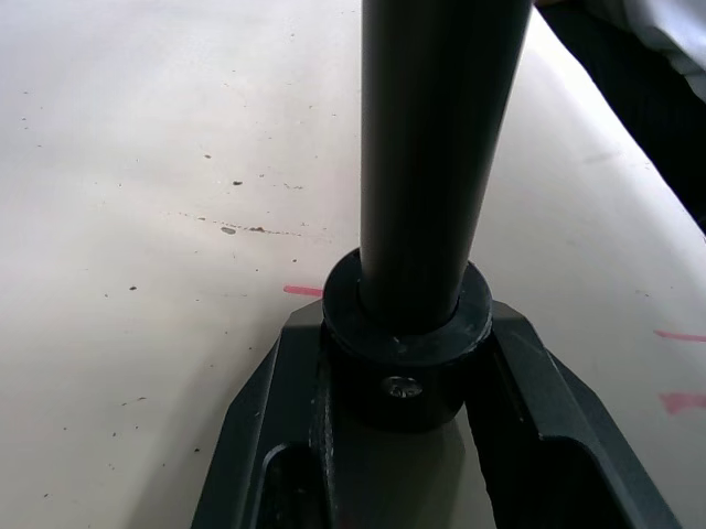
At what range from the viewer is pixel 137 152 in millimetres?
148

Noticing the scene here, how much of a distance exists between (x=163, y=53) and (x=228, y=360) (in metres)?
0.170

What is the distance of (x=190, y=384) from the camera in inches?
3.64

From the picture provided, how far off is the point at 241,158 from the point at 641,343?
13.1 cm

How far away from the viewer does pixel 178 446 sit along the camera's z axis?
8.4cm

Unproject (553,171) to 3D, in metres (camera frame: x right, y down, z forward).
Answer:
(0.077, -0.034, 0.163)

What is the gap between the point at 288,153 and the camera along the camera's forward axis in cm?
15.5

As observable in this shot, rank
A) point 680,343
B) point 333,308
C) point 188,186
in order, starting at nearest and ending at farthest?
point 333,308, point 680,343, point 188,186

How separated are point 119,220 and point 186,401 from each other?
6.2 cm

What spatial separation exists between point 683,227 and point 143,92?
20.7cm

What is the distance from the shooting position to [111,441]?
84mm

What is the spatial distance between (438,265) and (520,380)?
2.1 centimetres

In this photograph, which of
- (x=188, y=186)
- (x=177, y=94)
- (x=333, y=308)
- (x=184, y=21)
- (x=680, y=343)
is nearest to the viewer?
(x=333, y=308)

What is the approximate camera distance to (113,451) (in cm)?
8.3

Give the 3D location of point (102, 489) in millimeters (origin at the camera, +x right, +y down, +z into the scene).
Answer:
(-45, 42, 79)

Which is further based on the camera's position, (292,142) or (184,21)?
(184,21)

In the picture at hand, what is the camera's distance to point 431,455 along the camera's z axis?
0.084 metres

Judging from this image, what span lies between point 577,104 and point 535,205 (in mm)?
100

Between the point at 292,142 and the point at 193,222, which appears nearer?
the point at 193,222

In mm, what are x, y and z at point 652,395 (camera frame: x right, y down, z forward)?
(68, 30, 97)

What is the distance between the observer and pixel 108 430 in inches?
3.36

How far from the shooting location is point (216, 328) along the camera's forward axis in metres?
0.102

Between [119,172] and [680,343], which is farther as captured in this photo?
[119,172]
